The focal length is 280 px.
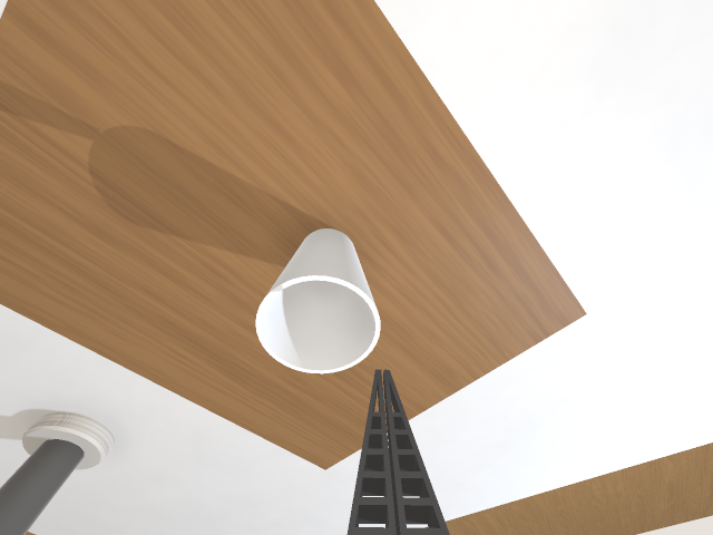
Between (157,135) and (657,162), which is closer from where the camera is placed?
(157,135)

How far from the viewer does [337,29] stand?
7.17 inches

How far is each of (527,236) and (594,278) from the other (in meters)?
0.095

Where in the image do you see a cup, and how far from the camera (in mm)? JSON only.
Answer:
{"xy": [320, 309], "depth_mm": 225}

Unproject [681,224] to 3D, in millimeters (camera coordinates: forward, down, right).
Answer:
(258, -40, 301)

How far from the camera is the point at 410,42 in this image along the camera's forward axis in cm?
18.7

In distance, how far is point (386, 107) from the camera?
0.204 metres

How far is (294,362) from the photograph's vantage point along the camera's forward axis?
17.7 centimetres

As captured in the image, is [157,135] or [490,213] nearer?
[157,135]

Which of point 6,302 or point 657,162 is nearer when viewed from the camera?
point 657,162

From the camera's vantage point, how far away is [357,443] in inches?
15.41

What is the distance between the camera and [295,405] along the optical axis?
1.146ft

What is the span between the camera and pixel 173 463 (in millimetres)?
396

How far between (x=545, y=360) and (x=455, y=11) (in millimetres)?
355

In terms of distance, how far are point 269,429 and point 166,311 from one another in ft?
0.684

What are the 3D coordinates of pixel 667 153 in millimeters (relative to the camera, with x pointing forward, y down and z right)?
(228, -94, 255)

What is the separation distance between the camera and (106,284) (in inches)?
10.27

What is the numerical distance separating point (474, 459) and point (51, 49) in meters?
0.626
